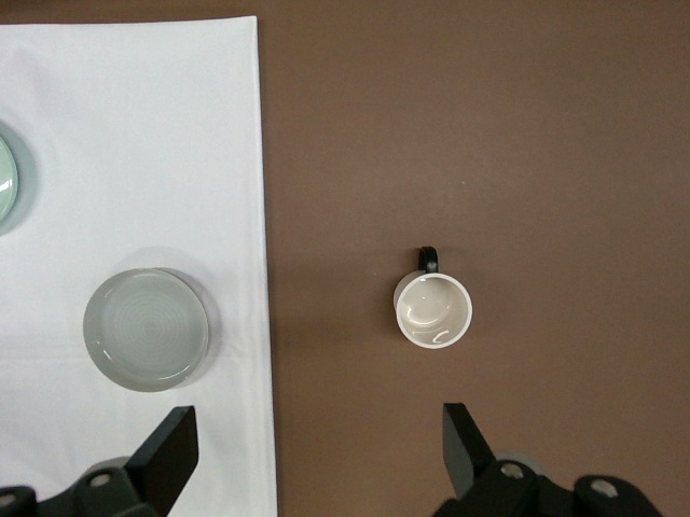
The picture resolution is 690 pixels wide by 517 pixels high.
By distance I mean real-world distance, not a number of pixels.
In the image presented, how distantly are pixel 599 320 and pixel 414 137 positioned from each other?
1.227ft

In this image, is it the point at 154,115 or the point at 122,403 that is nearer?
the point at 154,115

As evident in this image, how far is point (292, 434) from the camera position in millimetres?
624

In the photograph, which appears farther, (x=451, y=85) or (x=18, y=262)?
(x=18, y=262)

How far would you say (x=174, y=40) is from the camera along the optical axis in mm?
580

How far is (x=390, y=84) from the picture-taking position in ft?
1.892

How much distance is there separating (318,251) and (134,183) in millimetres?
284

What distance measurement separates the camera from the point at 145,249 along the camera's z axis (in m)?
0.606

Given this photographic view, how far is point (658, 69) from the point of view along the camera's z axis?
564mm

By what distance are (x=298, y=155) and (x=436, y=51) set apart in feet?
0.782

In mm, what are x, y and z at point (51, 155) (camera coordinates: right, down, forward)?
(-430, -152, 599)

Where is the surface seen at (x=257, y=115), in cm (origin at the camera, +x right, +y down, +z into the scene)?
(-12.7, -20.3, 58.5)

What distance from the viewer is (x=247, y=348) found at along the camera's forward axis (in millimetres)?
613

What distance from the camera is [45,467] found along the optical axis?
2.103 feet

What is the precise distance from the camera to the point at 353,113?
581mm

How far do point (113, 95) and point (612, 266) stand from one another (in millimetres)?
751

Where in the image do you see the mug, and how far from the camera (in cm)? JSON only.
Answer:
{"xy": [433, 308], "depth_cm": 59.9}
